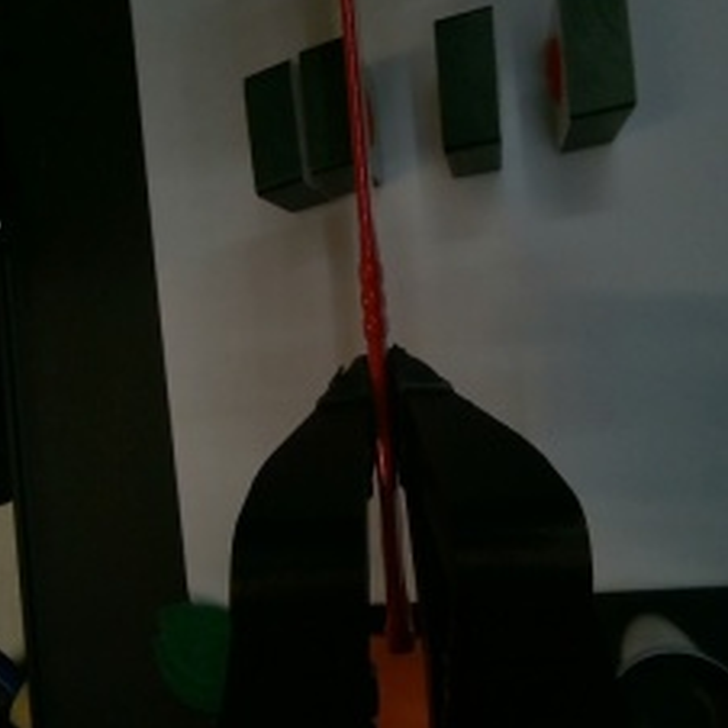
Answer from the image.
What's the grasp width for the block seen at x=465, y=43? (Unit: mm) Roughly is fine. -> Approximately 20 mm
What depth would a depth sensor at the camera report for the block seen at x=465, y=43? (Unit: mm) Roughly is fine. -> Approximately 182 mm
